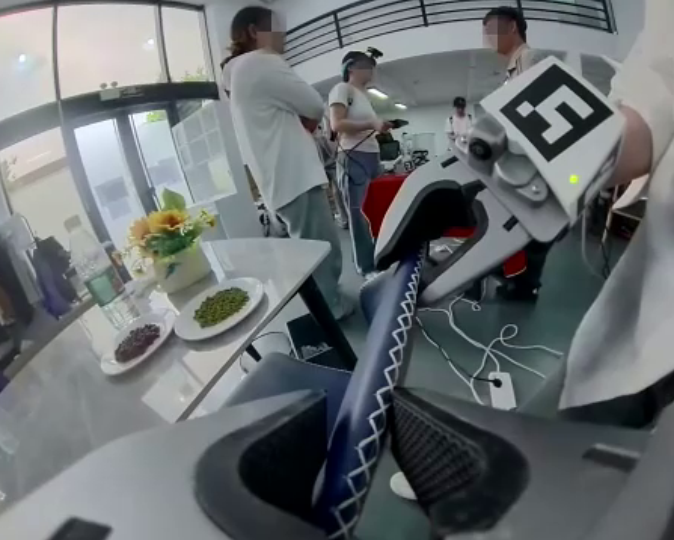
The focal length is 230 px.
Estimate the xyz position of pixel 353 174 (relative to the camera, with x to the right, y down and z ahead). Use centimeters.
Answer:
(10.4, -63.9, 145.1)

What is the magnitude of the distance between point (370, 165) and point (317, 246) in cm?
118.0

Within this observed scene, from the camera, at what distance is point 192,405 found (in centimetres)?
20.2

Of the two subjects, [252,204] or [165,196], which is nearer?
[165,196]

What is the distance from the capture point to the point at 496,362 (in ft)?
2.81

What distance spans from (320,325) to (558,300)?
58.70 inches

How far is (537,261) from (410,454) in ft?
4.63

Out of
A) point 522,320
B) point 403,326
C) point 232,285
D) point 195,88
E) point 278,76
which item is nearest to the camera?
point 403,326

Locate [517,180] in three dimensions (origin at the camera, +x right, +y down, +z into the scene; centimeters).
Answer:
(11.1, -5.7, 11.2)

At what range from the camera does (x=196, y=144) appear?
2580 mm

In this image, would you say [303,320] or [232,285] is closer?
[232,285]

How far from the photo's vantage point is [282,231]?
126.42 inches

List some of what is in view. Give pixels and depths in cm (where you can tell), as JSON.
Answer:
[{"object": "table", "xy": [53, 409]}, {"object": "navy chair backrest", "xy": [379, 343], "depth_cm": 11.2}]

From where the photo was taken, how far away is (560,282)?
1153 millimetres

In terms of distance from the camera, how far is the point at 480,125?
0.12 meters

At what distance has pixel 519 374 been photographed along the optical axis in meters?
0.77

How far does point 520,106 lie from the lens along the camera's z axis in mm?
96

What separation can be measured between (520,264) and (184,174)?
4078 mm
